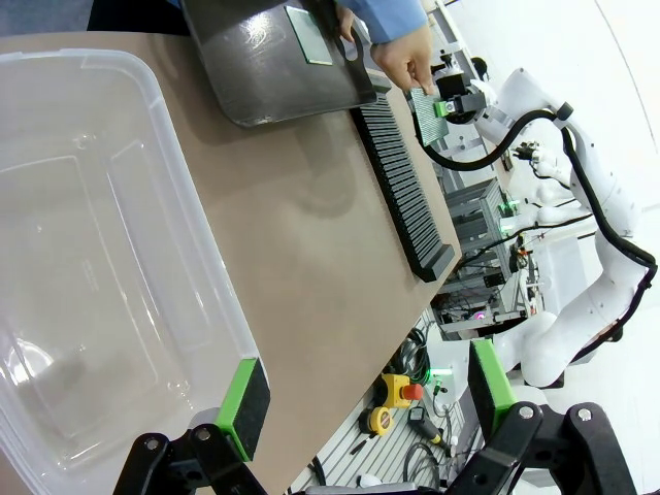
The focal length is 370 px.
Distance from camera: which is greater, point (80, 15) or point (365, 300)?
Point (80, 15) is more distant.
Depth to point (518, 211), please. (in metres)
About 2.555m from the camera.
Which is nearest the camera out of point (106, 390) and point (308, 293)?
Point (106, 390) sits closer.
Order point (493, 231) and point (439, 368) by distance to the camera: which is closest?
Going with point (439, 368).
